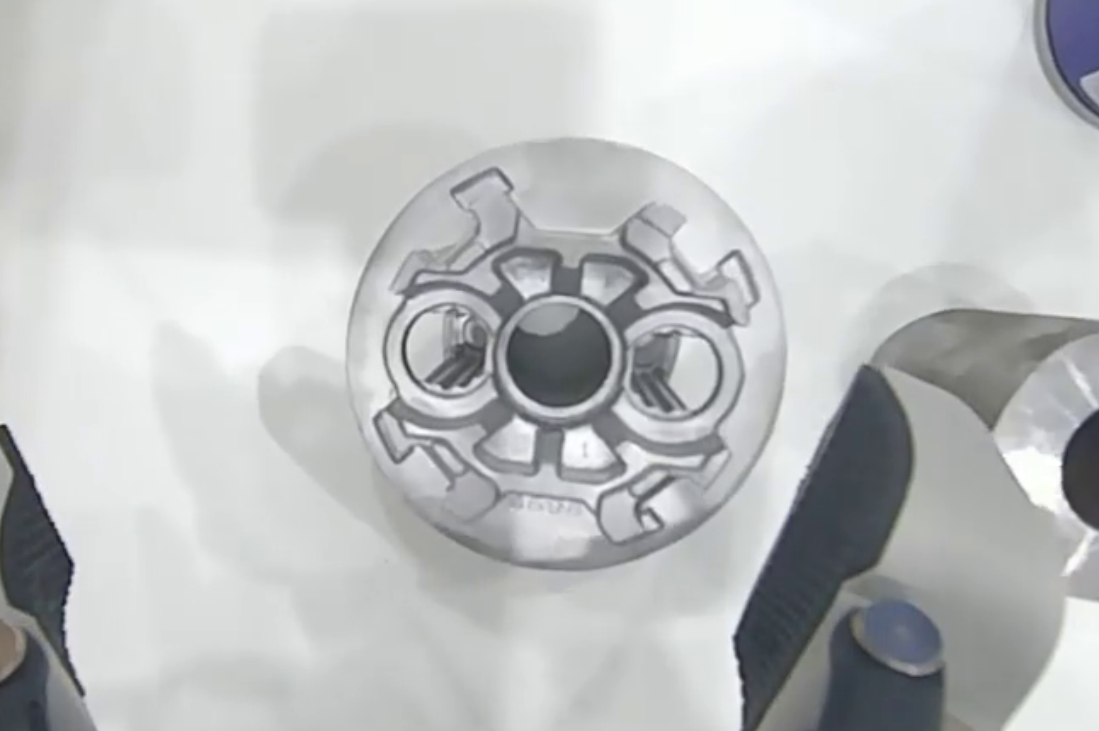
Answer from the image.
Operator: Any idea how wide the metal hub located at (562, 391) is?
Robot: Approx. 57 millimeters.
